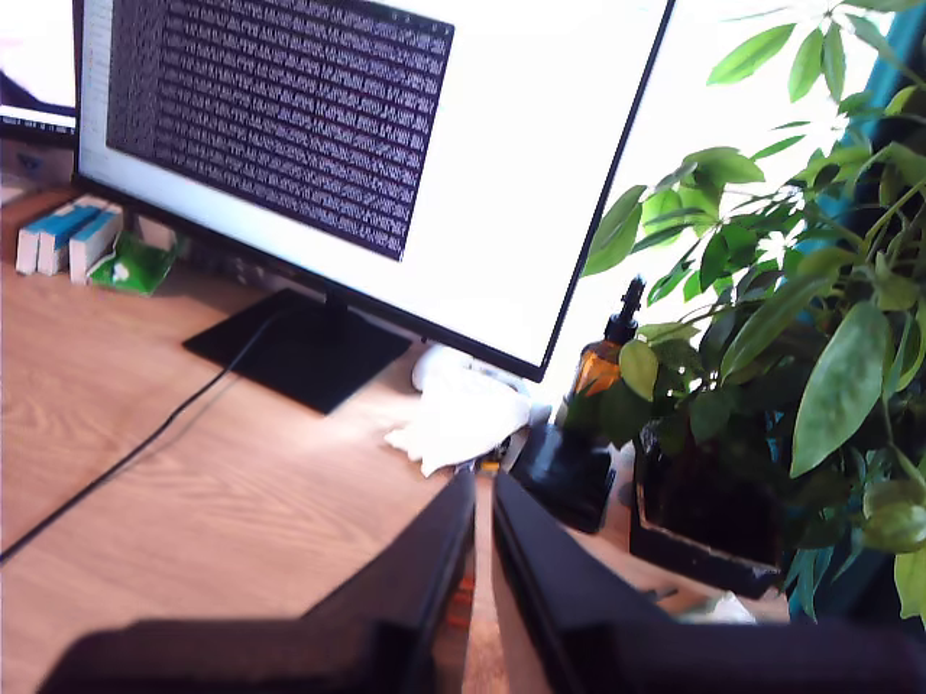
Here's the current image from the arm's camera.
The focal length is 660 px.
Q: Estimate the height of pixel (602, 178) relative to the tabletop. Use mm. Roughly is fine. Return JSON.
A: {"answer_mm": 291}
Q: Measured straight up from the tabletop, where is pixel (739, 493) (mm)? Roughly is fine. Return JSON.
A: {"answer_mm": 48}
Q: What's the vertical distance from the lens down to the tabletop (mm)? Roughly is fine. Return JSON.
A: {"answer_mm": 416}
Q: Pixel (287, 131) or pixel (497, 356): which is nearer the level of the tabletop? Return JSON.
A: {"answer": "pixel (497, 356)"}
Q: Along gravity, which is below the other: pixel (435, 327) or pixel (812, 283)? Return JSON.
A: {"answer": "pixel (435, 327)"}
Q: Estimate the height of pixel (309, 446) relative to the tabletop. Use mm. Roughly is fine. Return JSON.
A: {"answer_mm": 0}
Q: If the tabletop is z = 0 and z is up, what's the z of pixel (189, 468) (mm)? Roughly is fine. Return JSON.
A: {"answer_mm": 0}
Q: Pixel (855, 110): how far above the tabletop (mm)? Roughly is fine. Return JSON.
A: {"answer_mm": 377}
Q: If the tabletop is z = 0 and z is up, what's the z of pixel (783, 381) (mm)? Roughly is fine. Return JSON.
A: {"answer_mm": 208}
